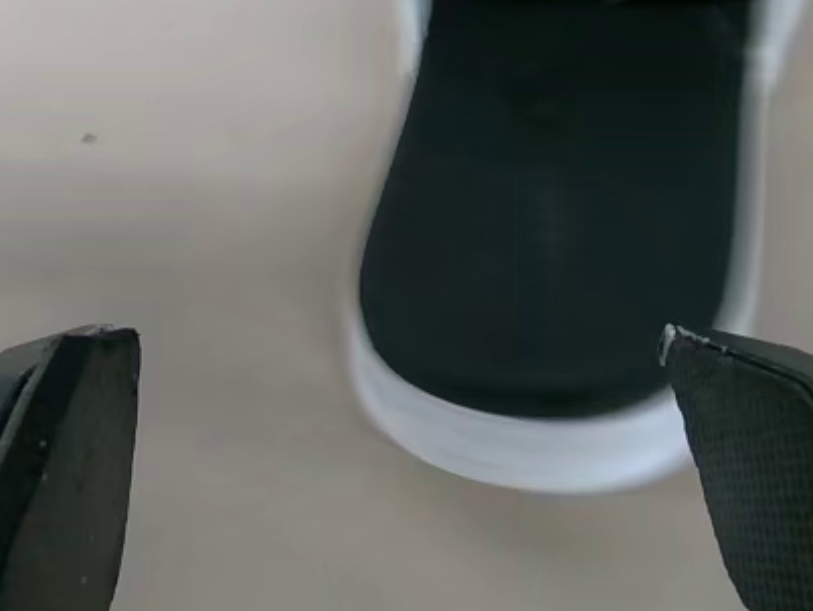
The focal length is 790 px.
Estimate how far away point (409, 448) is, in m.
0.146
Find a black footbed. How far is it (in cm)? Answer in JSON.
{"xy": [536, 96], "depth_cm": 16.5}
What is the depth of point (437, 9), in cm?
18.4
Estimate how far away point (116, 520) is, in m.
0.085
